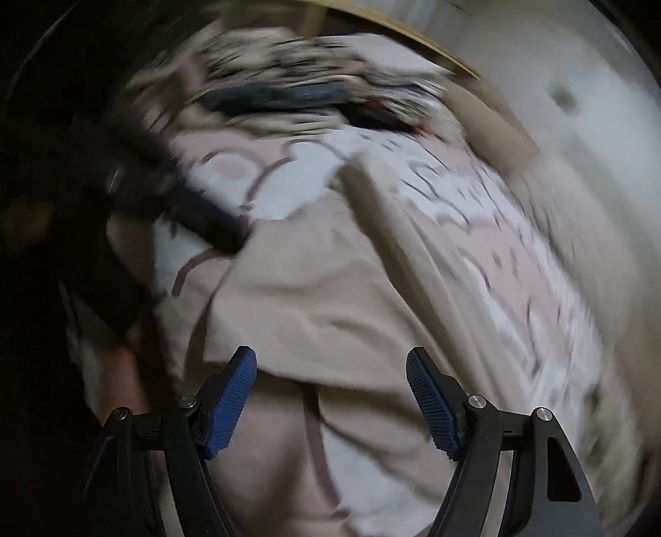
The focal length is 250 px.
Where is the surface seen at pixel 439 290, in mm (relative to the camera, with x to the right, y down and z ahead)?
(103, 7, 233)

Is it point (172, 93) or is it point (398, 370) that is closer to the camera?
point (398, 370)

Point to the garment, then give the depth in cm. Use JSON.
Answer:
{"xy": [314, 298], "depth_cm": 21.1}

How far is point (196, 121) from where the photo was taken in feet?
0.916

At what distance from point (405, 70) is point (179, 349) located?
60.4 centimetres

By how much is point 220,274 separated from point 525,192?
85.0 centimetres

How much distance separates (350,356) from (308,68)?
0.440 meters

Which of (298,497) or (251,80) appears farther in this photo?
(251,80)

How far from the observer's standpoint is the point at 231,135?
318mm

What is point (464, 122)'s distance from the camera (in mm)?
671

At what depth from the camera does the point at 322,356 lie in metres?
0.187

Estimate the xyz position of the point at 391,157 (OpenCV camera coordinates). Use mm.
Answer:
(119, -255, 461)

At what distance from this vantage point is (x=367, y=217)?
11.51 inches

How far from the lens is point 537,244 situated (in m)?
0.509

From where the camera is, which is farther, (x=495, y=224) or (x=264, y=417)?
(x=495, y=224)

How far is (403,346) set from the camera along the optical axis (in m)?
0.213

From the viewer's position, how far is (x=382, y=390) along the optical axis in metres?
0.181

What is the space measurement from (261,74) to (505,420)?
1.527 ft
